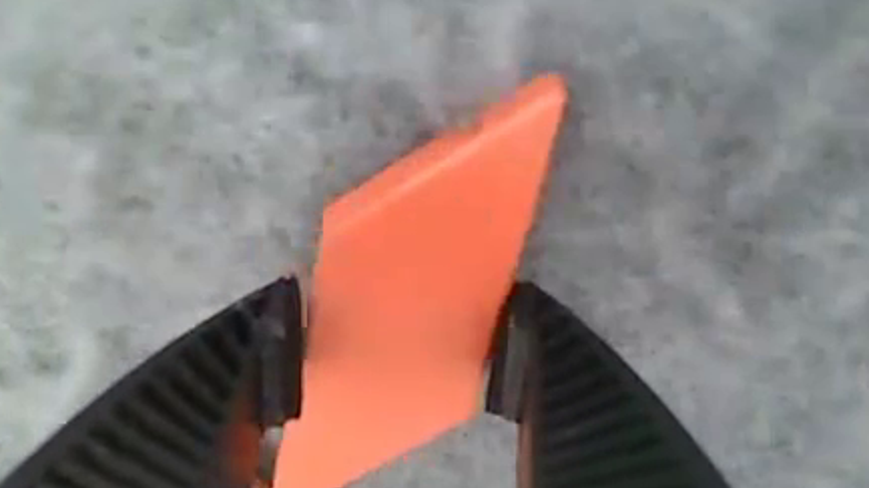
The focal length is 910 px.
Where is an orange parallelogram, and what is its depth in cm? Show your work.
Position in the image: (440, 213)
Endpoints: (313, 265), (498, 318)
Size in pixels = √((498 − 313)² + (318 − 265)²) = 192 px
Physical size ≈ 2.5 cm
Distance from the camera = focal length × physical size / size in pixels = 910 × 2.5 / 192 = 11.8 cm
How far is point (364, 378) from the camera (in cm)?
12.1
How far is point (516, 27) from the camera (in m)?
0.11
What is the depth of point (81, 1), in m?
0.11
